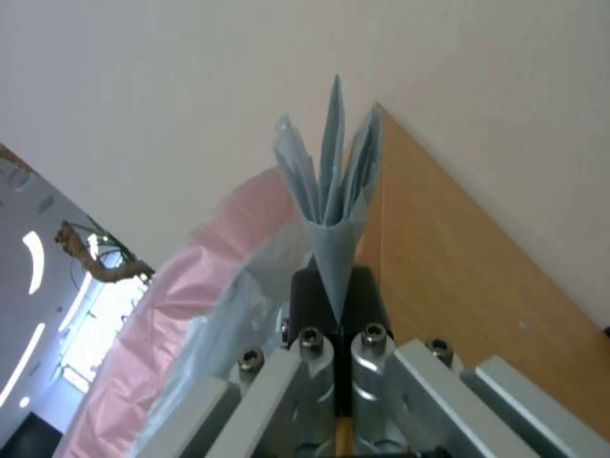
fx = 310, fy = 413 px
So how far away from us is pixel (250, 77) in this picture, in cm? Leave out the unit. 40.1
Which is nearer to us in this shot, pixel (420, 315) or pixel (563, 175)? pixel (420, 315)
Depth-wise, pixel (345, 68) or pixel (84, 101): which comes first? pixel (345, 68)
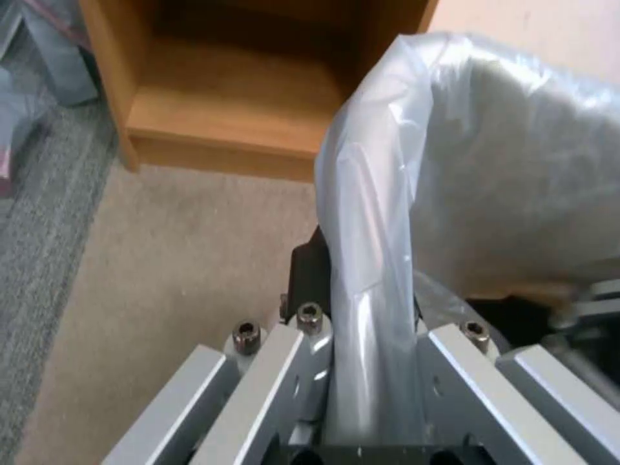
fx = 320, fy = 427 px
So how far away from us is pixel (225, 90) in this picture, in cm? Leave out the unit. 51.8
Which is nearer to us in this shot, pixel (92, 420) or pixel (78, 217)? pixel (92, 420)
Depth-wise, pixel (83, 414) or pixel (155, 59): which comes first? pixel (83, 414)
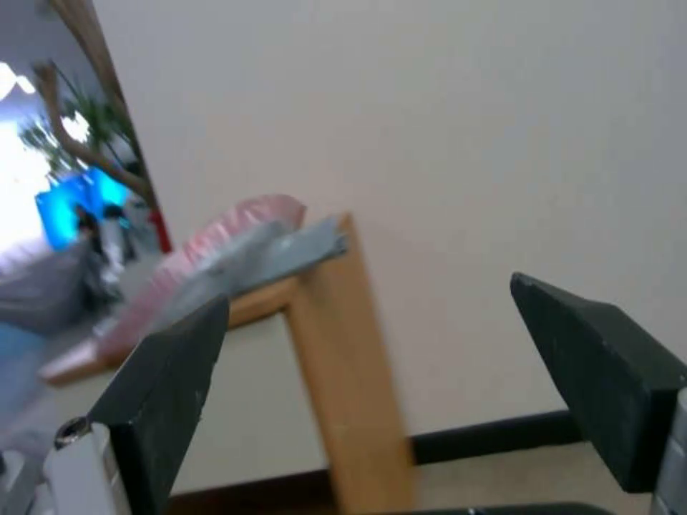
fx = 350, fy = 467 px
So how far away from us is pixel (142, 84) in this picture, in cm? Leave out the unit. 73.5
Which is nearer to us in this shot, pixel (234, 386) or pixel (667, 251)? pixel (234, 386)
Depth-wise, pixel (552, 236) or pixel (472, 373): which comes first? pixel (552, 236)
